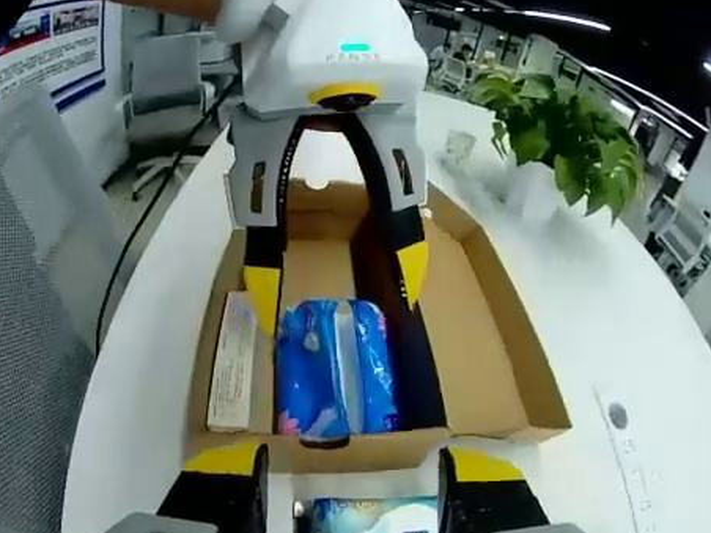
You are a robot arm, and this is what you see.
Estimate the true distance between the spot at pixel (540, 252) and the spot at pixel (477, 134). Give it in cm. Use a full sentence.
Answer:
The distance from the spot at pixel (540, 252) to the spot at pixel (477, 134) is 70.2 centimeters.
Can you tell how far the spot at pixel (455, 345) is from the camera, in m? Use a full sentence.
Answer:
From the viewpoint of this photo, the spot at pixel (455, 345) is 0.320 meters away.
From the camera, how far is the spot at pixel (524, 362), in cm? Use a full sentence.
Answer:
The spot at pixel (524, 362) sits 30.6 centimeters from the camera.
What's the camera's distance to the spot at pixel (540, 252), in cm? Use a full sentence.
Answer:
Along the camera's viewing axis, the spot at pixel (540, 252) is 53.3 centimeters out.
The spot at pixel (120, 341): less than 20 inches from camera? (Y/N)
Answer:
Y
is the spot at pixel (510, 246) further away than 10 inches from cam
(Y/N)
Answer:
Y
